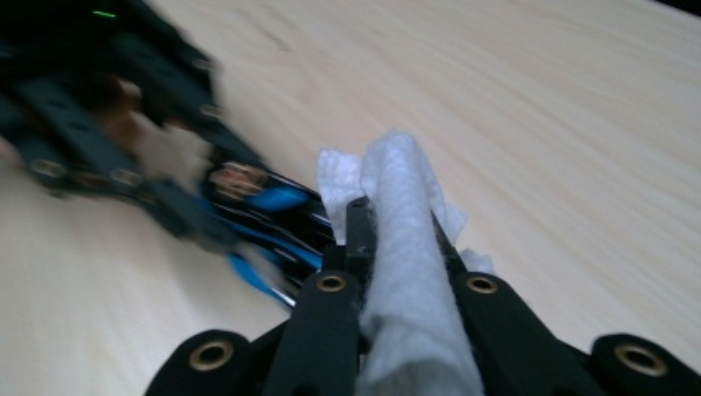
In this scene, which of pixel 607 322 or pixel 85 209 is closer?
pixel 607 322

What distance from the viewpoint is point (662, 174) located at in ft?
0.731

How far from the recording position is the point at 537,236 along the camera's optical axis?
0.197 metres

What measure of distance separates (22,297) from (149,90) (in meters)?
0.124

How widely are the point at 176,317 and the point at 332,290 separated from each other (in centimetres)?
13.6

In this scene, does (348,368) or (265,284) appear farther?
(265,284)

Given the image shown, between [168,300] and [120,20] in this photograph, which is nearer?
[120,20]

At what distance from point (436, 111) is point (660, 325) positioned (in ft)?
0.568

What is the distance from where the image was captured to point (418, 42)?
0.315 metres

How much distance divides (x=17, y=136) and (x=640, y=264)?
0.278 metres

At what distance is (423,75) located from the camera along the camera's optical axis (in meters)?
0.286

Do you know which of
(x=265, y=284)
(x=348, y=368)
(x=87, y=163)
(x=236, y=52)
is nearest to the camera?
(x=348, y=368)

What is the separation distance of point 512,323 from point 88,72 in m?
0.178

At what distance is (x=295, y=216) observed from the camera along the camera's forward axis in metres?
0.127

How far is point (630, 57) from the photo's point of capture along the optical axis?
30.1 centimetres

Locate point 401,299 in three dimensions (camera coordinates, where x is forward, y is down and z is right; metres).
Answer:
(0.062, 0.017, 0.009)

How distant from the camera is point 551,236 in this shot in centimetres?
19.7

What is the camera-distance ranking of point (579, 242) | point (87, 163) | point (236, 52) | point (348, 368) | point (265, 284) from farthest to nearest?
point (236, 52) > point (579, 242) > point (265, 284) > point (87, 163) > point (348, 368)

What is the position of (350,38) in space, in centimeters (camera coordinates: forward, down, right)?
(32.0, -14.2, 0.0)

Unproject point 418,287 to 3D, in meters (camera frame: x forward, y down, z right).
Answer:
(0.064, 0.016, 0.012)

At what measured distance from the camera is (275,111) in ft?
0.853

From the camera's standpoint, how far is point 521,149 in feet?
0.773

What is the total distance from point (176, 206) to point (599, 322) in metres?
0.193
